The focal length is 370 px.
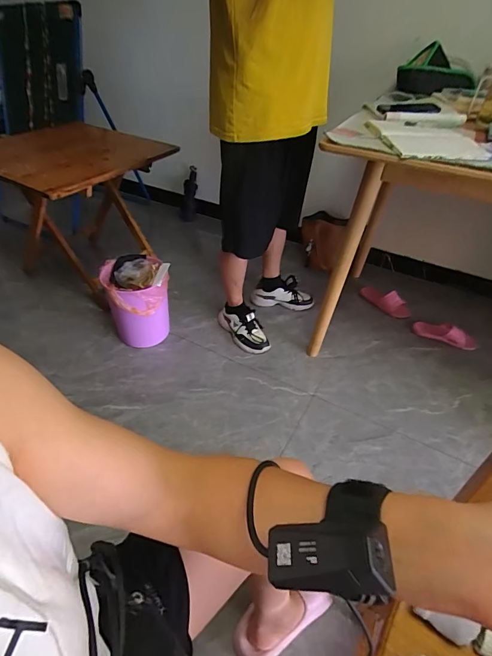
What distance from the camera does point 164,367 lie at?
1279mm

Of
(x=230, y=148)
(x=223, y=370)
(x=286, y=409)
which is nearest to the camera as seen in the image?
(x=230, y=148)

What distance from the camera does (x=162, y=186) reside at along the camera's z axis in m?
2.03

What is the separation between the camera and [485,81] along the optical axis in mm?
1078

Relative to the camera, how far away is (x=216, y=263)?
5.595 feet

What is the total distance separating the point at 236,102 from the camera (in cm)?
89.1

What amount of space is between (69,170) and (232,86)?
23.98 inches

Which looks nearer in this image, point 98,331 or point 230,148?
point 230,148

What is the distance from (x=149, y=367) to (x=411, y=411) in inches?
34.68

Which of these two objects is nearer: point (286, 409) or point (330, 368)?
point (286, 409)

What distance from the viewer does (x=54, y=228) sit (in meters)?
1.33

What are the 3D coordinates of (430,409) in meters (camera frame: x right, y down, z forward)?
(0.604, 0.267, 1.210)

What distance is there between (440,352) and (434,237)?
1.652ft

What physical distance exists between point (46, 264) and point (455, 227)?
6.336 ft

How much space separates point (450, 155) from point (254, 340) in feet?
2.61

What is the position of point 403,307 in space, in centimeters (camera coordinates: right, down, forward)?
(65.9, -8.4, 154.5)

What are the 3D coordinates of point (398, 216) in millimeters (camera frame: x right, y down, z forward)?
(626, -458, 1520)

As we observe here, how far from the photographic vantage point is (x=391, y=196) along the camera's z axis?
1.41m

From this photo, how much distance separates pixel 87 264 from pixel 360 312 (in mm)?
1243

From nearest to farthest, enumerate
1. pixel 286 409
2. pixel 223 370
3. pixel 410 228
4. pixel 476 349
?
pixel 286 409 < pixel 223 370 < pixel 476 349 < pixel 410 228

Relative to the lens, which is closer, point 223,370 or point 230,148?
point 230,148

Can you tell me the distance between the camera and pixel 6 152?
1.28 m

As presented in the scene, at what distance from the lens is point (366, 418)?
3.802ft
